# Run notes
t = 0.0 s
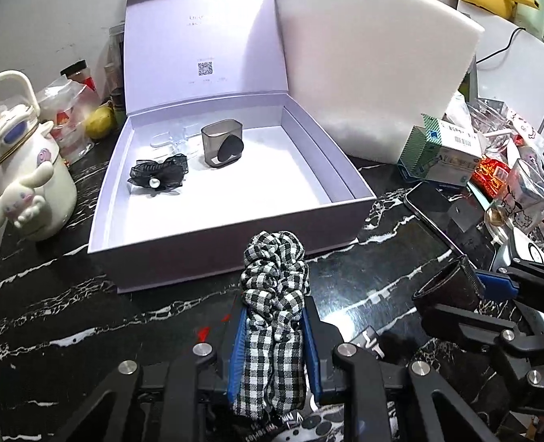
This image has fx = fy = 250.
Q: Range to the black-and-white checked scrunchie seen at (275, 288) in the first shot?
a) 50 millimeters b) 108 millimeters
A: b)
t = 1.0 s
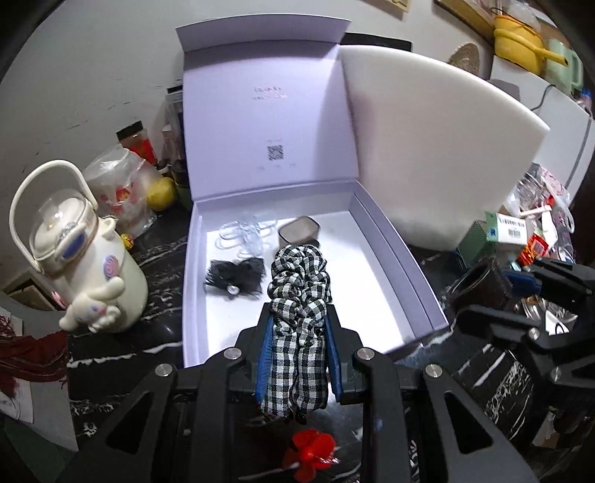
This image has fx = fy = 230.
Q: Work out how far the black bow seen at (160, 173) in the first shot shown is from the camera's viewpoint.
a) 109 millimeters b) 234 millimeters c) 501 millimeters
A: b)
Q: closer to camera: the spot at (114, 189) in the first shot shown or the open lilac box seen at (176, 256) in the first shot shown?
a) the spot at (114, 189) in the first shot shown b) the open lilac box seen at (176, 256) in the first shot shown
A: b)
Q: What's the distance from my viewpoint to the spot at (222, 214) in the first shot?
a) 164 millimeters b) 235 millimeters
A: b)
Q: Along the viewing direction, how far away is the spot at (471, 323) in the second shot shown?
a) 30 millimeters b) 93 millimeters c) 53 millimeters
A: b)
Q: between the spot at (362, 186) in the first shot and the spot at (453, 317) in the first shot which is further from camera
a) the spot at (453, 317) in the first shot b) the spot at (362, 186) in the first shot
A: b)
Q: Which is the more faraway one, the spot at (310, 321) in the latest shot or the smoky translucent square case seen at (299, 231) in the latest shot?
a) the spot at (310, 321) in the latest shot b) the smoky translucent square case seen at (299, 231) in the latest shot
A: b)
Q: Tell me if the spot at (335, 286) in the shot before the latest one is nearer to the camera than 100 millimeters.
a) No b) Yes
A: a)
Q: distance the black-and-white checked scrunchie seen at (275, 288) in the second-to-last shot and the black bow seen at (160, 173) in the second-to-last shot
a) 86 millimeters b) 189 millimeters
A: b)
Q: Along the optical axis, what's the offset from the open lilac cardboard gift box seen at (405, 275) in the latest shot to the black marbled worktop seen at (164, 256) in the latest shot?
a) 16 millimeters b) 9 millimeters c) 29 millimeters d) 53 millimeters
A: d)
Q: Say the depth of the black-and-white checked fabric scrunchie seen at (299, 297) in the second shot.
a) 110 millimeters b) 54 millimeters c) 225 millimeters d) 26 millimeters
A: a)
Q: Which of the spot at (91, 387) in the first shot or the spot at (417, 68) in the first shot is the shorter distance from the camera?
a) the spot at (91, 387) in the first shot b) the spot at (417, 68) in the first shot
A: a)
